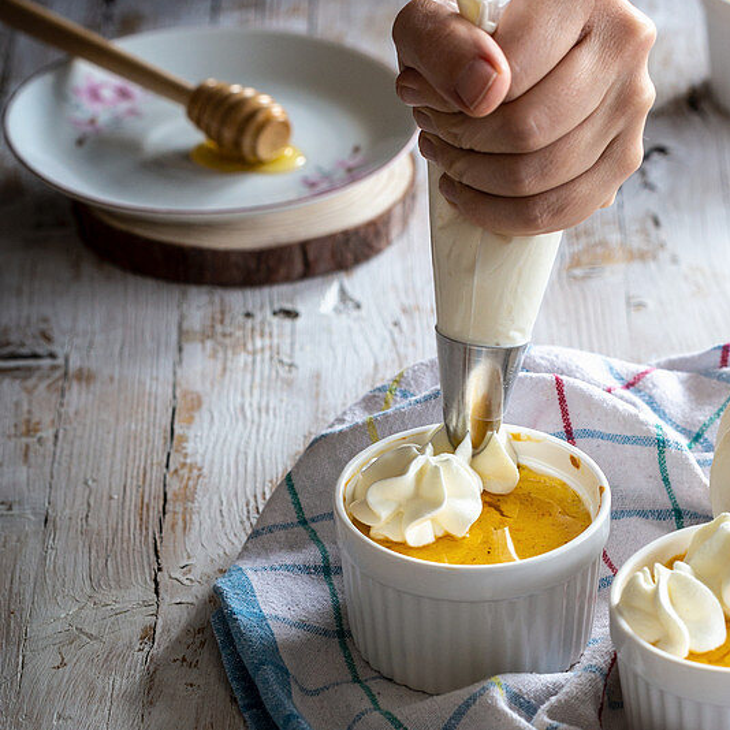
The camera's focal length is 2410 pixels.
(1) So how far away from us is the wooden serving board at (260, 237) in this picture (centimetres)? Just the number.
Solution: 110.3
